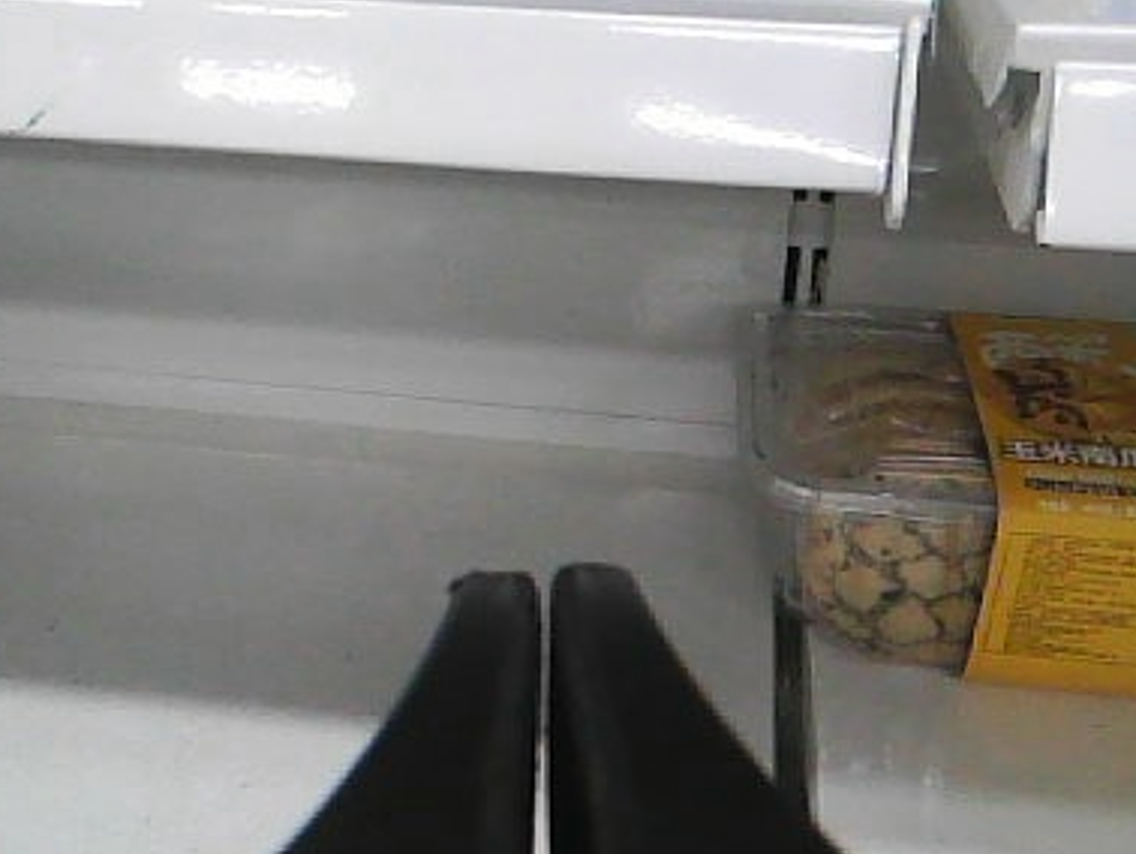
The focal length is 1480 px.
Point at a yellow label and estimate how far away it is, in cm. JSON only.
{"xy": [1113, 518], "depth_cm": 49.1}
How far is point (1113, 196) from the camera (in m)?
0.231
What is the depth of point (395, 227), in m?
0.673
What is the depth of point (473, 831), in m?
0.079
